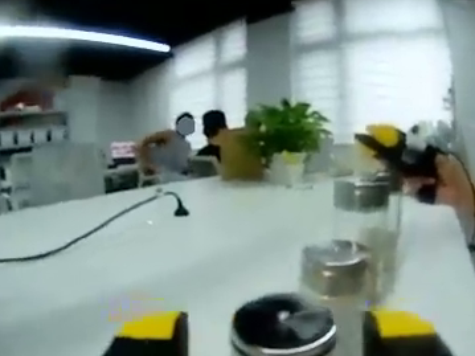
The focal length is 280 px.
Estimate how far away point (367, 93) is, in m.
2.537
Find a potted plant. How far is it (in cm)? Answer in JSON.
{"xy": [286, 131], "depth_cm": 114.0}
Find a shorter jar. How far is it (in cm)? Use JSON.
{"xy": [283, 334], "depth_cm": 9.2}
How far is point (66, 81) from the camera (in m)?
3.686
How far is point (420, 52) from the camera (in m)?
2.133
